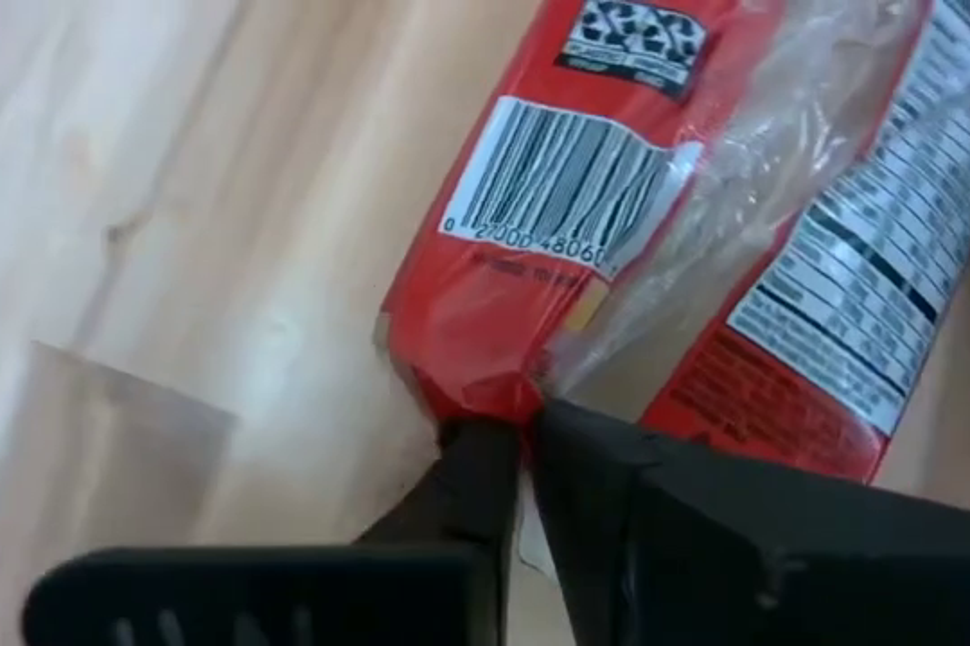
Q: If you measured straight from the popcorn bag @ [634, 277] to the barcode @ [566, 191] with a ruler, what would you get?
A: It's about 2 centimetres.
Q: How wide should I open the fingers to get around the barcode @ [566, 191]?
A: That'd be about 4 centimetres.
